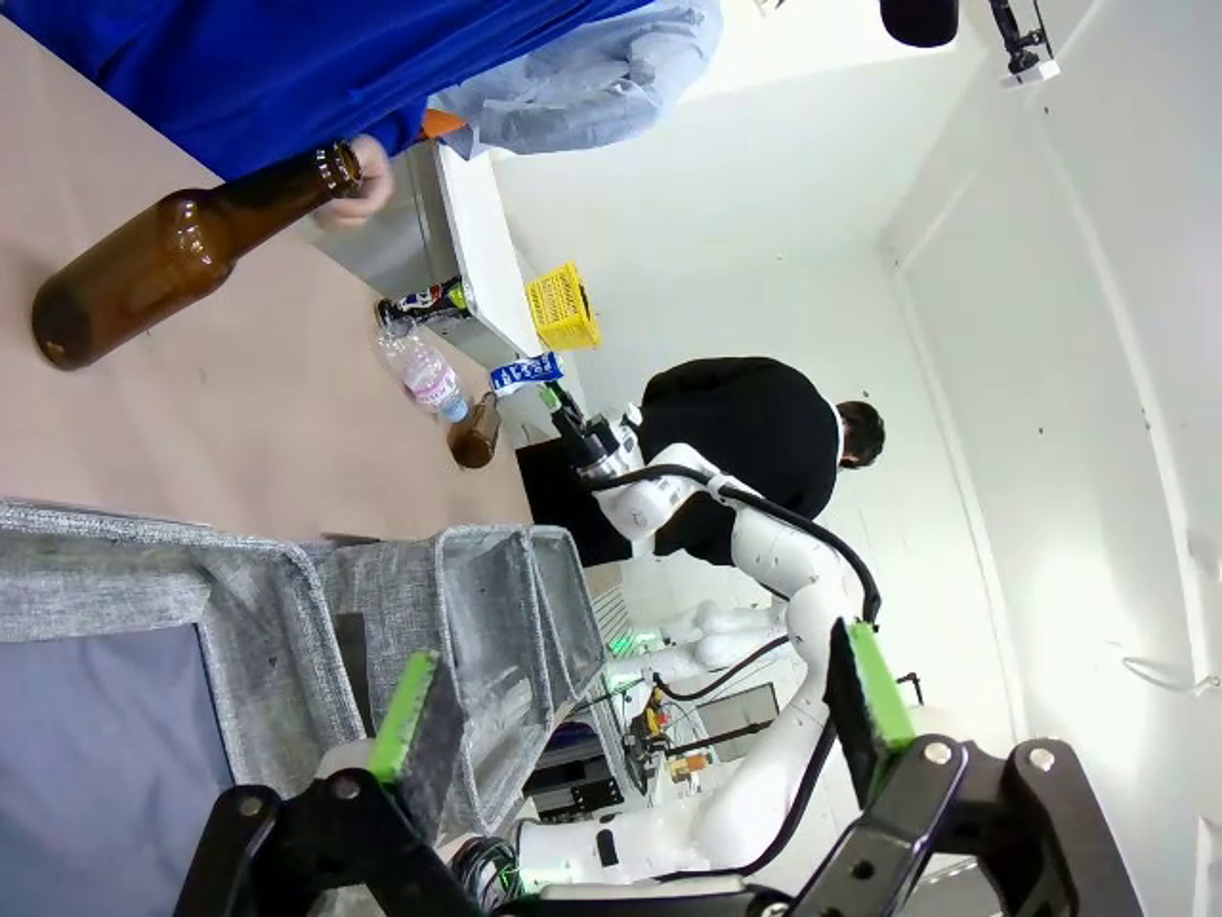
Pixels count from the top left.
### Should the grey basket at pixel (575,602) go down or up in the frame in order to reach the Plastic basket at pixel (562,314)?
up

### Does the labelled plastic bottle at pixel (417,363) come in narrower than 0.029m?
no

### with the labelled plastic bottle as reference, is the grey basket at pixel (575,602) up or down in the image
down

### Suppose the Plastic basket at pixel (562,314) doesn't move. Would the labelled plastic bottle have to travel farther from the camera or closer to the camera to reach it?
farther

